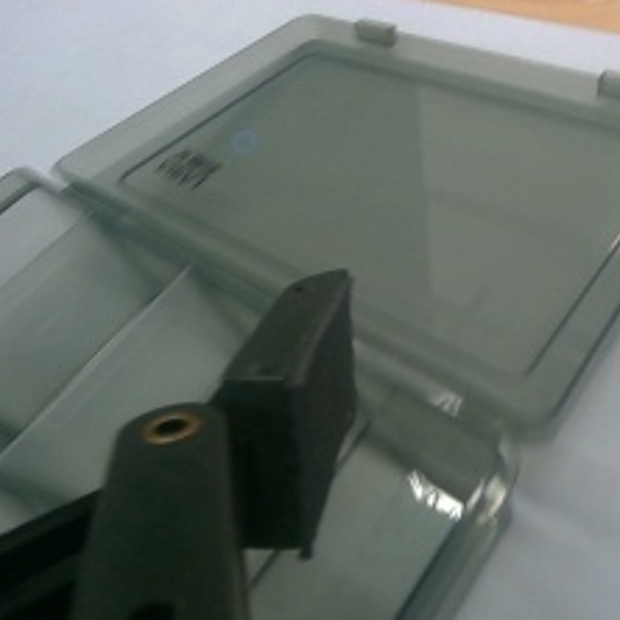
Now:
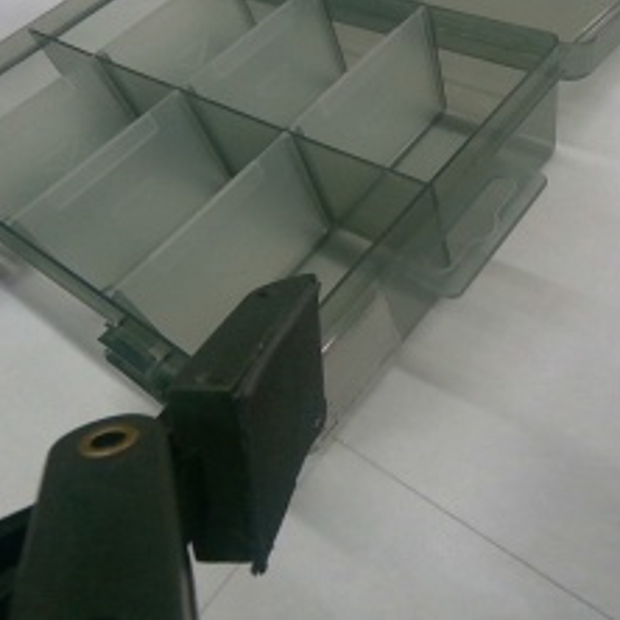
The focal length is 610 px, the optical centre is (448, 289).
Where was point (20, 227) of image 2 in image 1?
out of view
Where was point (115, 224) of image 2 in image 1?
out of view
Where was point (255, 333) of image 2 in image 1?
on the gripper
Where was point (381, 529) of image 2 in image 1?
out of view
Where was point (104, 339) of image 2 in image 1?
out of view
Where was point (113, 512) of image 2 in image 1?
on the gripper
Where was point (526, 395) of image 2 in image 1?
out of view
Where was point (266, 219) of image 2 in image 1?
out of view
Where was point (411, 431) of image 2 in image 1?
out of view
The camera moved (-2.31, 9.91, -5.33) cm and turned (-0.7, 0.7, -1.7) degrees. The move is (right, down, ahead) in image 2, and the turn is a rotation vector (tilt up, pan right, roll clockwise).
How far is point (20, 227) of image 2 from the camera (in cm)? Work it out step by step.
Match in image 1: out of view, so can't triangulate
Depth ≈ 16.3 cm
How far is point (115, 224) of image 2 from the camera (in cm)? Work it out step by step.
Match in image 1: out of view, so can't triangulate
Depth ≈ 18.5 cm
